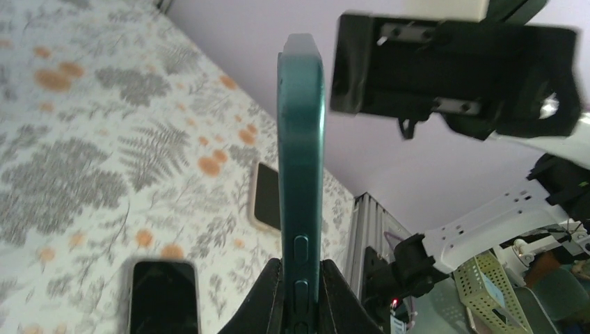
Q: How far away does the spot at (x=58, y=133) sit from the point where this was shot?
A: 36.3 cm
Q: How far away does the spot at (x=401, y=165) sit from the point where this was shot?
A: 80.7 cm
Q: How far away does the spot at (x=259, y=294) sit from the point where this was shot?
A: 6.8 cm
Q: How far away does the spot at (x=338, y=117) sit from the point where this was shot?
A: 78.3 cm
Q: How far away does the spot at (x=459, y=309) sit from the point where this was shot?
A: 80.6 cm
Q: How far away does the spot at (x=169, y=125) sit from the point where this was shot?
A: 50.0 cm
